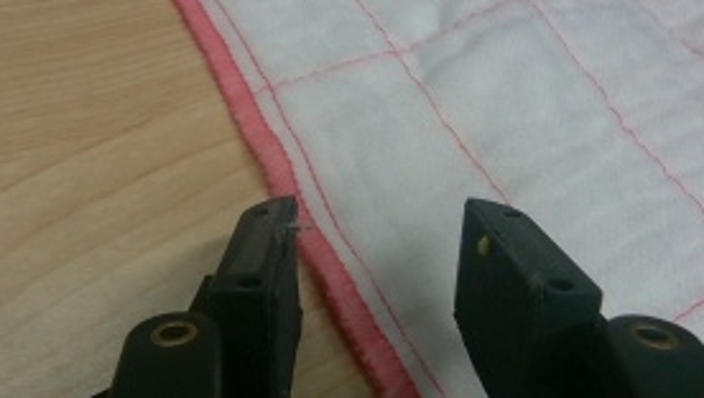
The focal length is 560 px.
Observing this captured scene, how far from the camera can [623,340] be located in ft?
0.220

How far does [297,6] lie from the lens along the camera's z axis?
0.161 metres

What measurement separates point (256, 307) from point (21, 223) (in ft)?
0.235

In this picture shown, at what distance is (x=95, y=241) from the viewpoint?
4.44 inches

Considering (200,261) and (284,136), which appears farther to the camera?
(284,136)

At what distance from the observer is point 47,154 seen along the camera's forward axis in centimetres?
12.2

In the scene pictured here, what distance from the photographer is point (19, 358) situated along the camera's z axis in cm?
9.8

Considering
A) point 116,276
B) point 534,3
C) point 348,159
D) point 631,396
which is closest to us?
point 631,396

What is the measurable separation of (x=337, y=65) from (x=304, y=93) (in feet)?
0.046

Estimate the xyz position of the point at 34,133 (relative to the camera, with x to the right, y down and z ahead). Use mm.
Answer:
(-73, -15, 124)

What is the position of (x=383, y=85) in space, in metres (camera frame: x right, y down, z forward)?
(0.008, -0.030, 0.149)

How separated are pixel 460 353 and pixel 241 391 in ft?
0.181

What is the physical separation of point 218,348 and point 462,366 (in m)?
0.062

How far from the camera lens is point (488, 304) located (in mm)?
84

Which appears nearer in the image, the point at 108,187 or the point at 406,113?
the point at 108,187

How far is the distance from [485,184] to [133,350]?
9.6 cm

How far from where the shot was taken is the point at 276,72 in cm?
14.5

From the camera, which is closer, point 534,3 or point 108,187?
point 108,187

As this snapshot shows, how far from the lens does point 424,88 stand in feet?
0.495

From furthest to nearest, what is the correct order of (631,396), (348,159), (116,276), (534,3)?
(534,3) > (348,159) > (116,276) > (631,396)

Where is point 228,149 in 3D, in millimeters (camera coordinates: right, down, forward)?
(-29, -12, 130)

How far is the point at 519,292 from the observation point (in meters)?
0.075

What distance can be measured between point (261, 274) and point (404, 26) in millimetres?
111
